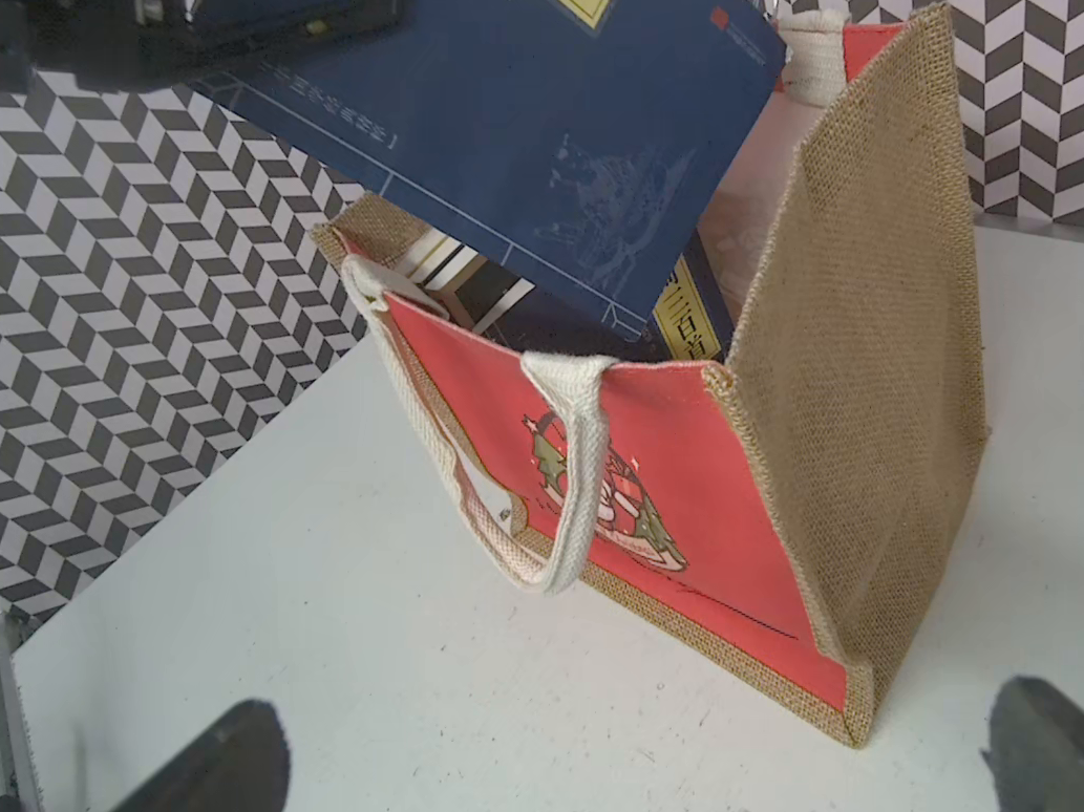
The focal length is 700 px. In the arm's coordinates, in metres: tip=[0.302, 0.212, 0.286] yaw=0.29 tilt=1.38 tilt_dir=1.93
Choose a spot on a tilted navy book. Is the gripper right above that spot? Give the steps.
Tilted navy book: at (514, 35)
Going straight down, the gripper lands: below the image
Gap right in the image ~ -0.018 m
Gap up in the image ~ 0.209 m
Image right, in the arm's axes = (cos(yaw), sin(yaw)) = (cos(0.29), sin(0.29)) = (0.958, 0.286)
Image up, in the arm's axes = (-sin(yaw), cos(yaw)) = (-0.286, 0.958)
Move = gap right * image right + gap up * image up = -0.018 * (0.958, 0.286) + 0.209 * (-0.286, 0.958) = (-0.077, 0.195) m
New position = tip + move = (0.302, 0.212) + (-0.077, 0.195) = (0.225, 0.407) m
Length of the move = sqrt((-0.077)**2 + 0.195**2) = 0.210 m
Lined up (within 0.02 m)? 0.210 >= 0.02, so no
